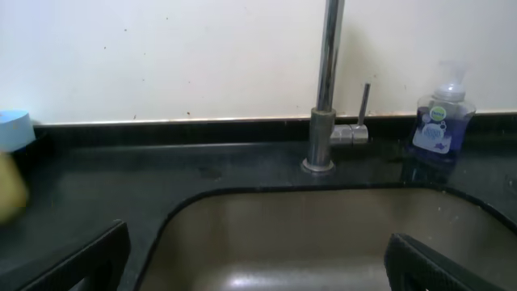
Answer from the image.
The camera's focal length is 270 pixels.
[request] Lateral offset, tool tip to the soap bottle at (440,121)?
[reply] right 27.8 cm
[request] Lateral offset, tool tip to the faucet at (328,81)?
[reply] right 9.0 cm
[request] What is the forward (approach-axis) distance from the jaw tips to the faucet at (328,81)?
[reply] 29.0 cm
[request] What is the projected distance from the fingertips to the soap bottle at (440,121) along the approach direction?
[reply] 31.3 cm
